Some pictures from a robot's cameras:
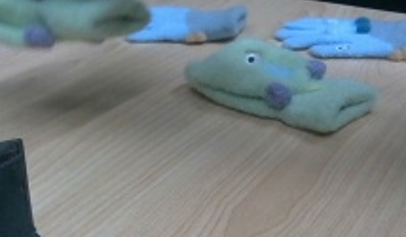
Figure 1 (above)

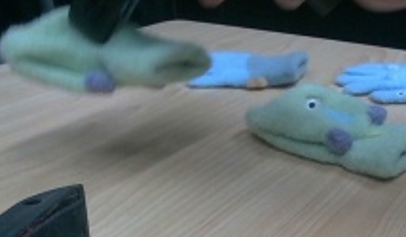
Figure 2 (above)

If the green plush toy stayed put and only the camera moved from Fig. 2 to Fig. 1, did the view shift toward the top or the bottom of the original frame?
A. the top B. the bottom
B

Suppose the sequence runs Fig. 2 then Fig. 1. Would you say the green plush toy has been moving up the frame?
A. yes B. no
A

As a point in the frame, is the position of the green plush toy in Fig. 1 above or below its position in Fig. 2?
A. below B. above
B

